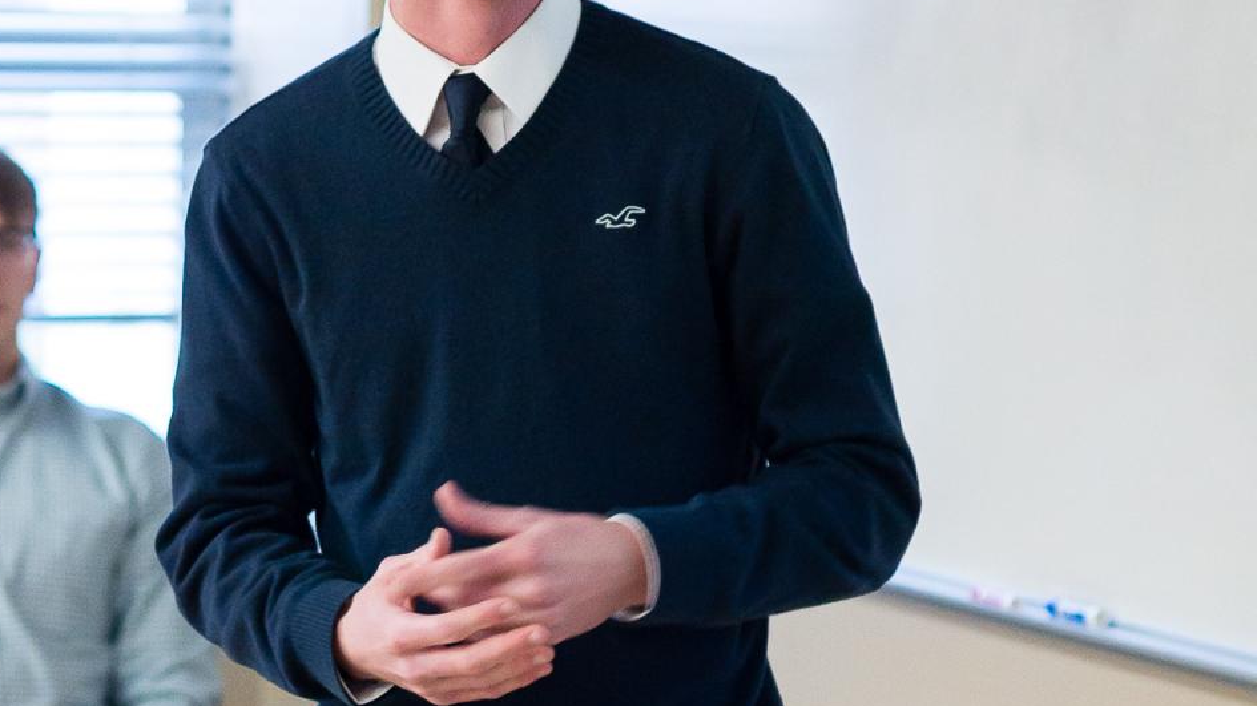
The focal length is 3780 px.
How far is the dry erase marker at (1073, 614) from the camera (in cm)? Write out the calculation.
Opposite edges: (1042, 609), (1115, 621)
True span across the view ≈ 9.2 cm
Apparent span = √((1115 − 1042)² + (621 − 609)²) = 74 px
Distance = focal length × true span / apparent span = 3780 × 9.2 / 74 = 469.9 cm
